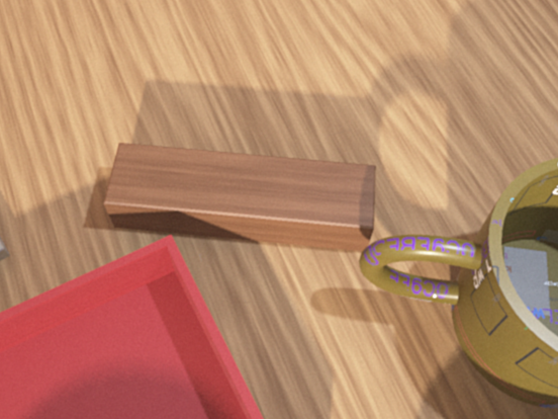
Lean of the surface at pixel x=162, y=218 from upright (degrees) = 0
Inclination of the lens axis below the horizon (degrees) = 62
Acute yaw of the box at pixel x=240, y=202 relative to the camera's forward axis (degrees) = 87
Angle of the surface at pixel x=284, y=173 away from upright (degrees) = 90
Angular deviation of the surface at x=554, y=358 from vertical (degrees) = 0
